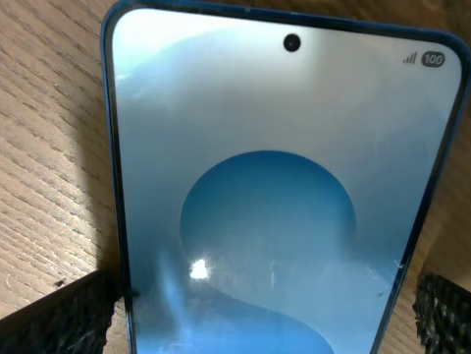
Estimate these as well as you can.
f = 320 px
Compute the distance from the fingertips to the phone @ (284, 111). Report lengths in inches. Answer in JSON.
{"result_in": 2.1}
